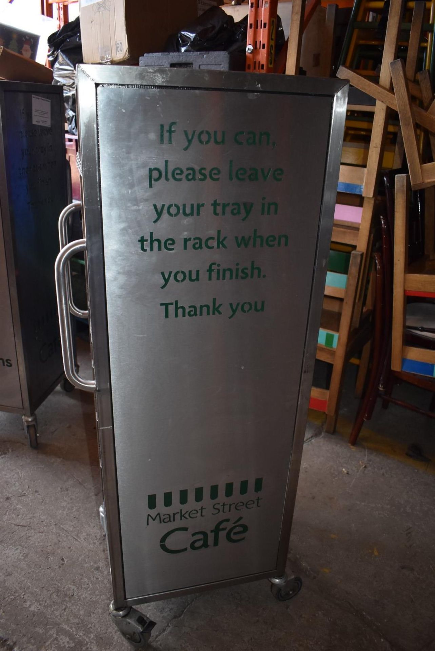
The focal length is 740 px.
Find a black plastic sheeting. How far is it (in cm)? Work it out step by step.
Pixel: (217, 34)
Opposite edges: (169, 38), (283, 31)
Apparent size = √((283 − 169)² + (38 − 31)²) = 114 px
True size ≈ 40.9 cm
Distance from the camera = focal length × true size ÷ apparent size = 740 × 40.9 ÷ 114 = 265.5 cm
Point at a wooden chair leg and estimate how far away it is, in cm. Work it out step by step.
Pixel: (399, 269)
Opposite edges: (397, 369), (403, 176)
Apparent size = √((403 − 397)² + (369 − 176)²) = 193 px
True size ≈ 71.3 cm
Distance from the camera = focal length × true size ÷ apparent size = 740 × 71.3 ÷ 193 = 273.4 cm
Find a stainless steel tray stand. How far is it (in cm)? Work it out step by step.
Pixel: (192, 331)
Opposite edges: (141, 648), (212, 73)
Apparent size = √((212 − 141)² + (648 − 73)²) = 579 px
True size ≈ 153.2 cm
Distance from the camera = focal length × true size ÷ apparent size = 740 × 153.2 ÷ 579 = 195.8 cm
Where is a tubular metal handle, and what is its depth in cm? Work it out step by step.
Pixel: (65, 315)
Opposite edges: (64, 247), (74, 385)
Apparent size = √((74 − 64)² + (385 − 247)²) = 138 px
True size ≈ 37.2 cm
Distance from the camera = focal length × true size ÷ apparent size = 740 × 37.2 ÷ 138 = 199.5 cm
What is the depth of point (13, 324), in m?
2.882
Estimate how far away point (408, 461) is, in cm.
304.3
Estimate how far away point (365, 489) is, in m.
2.878
